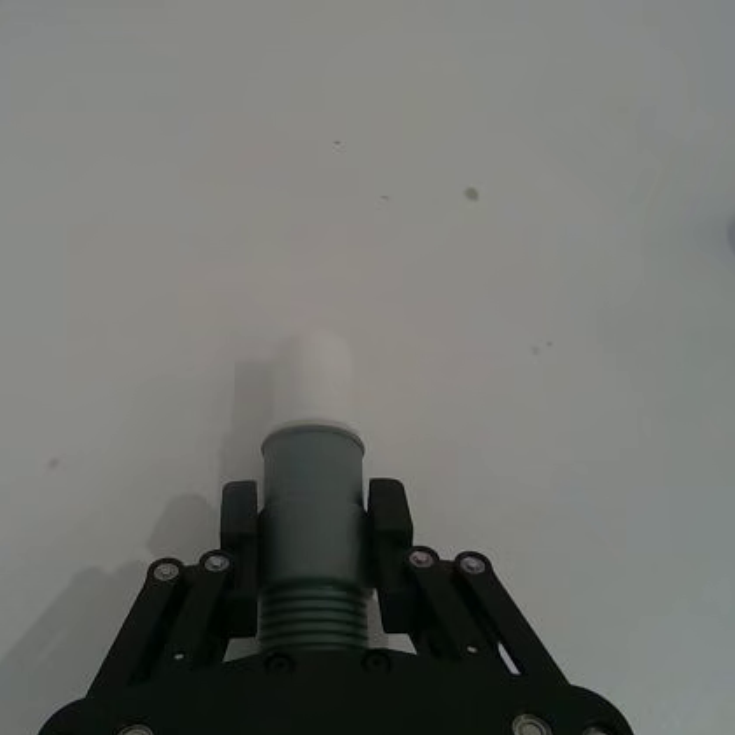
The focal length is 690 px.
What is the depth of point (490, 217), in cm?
21.5
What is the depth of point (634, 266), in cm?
21.9
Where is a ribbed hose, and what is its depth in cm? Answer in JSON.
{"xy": [319, 616], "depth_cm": 13.2}
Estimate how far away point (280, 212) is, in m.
0.197
